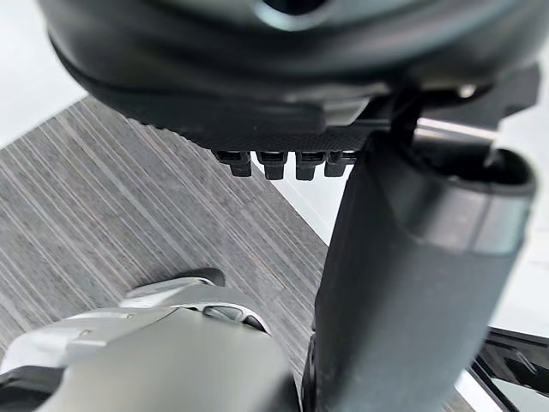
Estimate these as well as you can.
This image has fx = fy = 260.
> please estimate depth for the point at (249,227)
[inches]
That's 25.1 in.
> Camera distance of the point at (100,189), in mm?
Close to 580 mm.
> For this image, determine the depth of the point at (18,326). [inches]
About 20.1 in from the camera.
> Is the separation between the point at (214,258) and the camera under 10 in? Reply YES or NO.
NO
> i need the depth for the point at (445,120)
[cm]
Looks like 4.5 cm.
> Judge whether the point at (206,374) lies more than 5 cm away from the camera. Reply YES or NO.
YES
